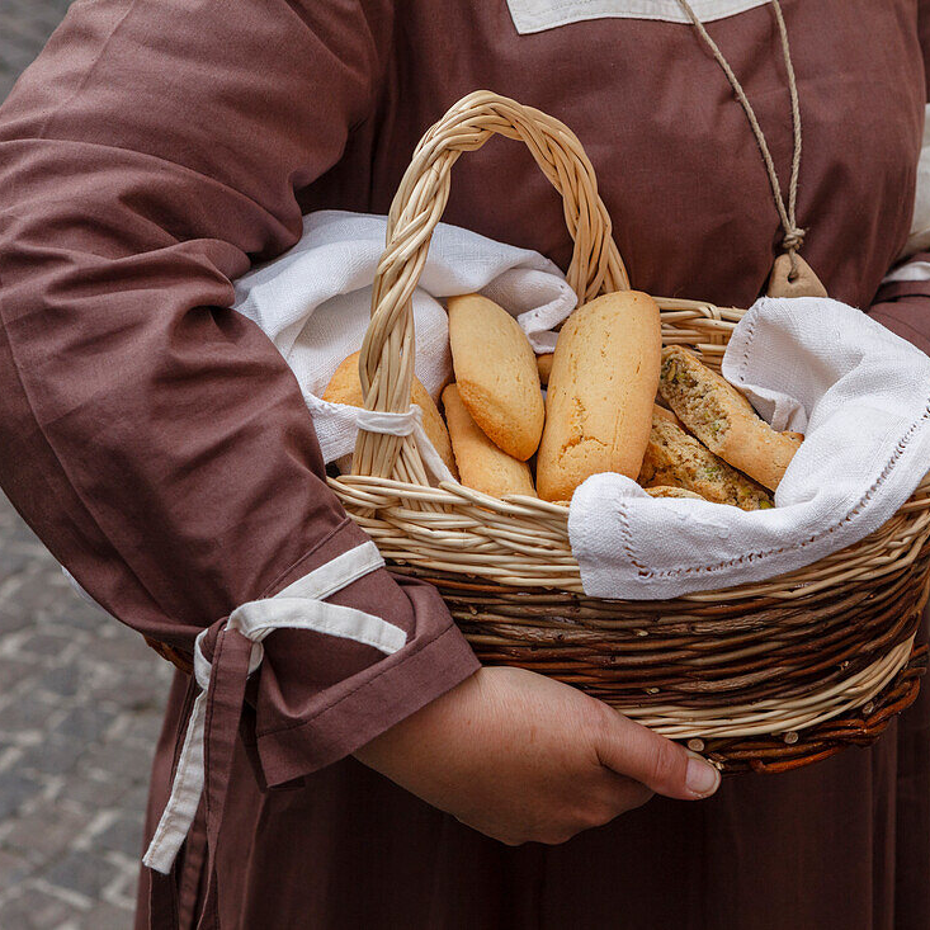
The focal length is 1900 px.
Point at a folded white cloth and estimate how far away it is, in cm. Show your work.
Pixel: (343, 302)
Endpoints: (236, 310), (562, 279)
Apparent size = sqrt((562 - 236)^2 + (310 - 279)^2) = 327 px
Real size ≈ 16.7 cm
Distance = focal length * real size / apparent size = 1900 * 16.7 / 327 = 97.0 cm
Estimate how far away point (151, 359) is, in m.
0.820
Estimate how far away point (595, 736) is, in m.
0.859
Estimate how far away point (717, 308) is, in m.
1.039
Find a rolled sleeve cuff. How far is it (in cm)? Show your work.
Pixel: (350, 675)
Endpoints: (259, 761), (434, 591)
Apparent size = sqrt((434 - 259)^2 + (761 - 591)^2) = 244 px
Real size ≈ 10.9 cm
Distance = focal length * real size / apparent size = 1900 * 10.9 / 244 = 84.9 cm
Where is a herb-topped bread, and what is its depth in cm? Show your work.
Pixel: (723, 418)
Endpoints: (662, 359), (782, 473)
Apparent size = sqrt((782 - 662)^2 + (473 - 359)^2) = 166 px
Real size ≈ 8.5 cm
Distance = focal length * real size / apparent size = 1900 * 8.5 / 166 = 97.3 cm
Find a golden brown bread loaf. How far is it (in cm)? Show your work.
Pixel: (600, 391)
Endpoints: (567, 497), (631, 291)
Apparent size = sqrt((631 - 567)^2 + (497 - 291)^2) = 216 px
Real size ≈ 10.9 cm
Distance = focal length * real size / apparent size = 1900 * 10.9 / 216 = 95.9 cm
